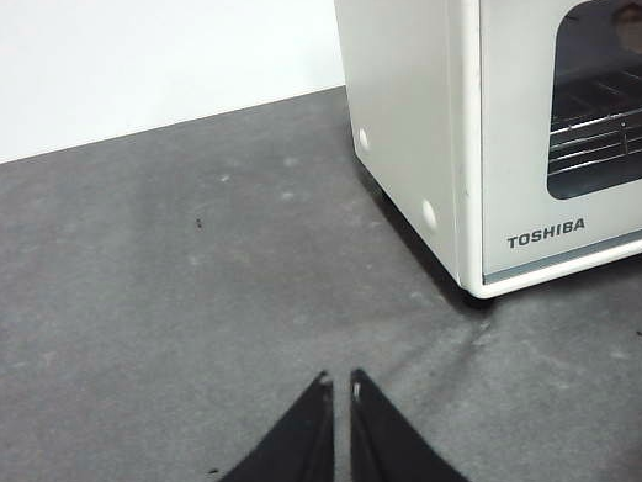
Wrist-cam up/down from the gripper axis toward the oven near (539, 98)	up
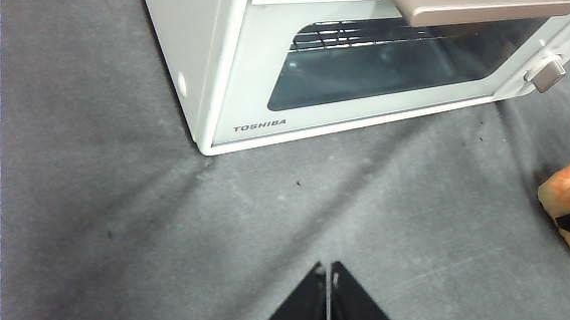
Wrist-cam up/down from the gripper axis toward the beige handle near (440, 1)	up
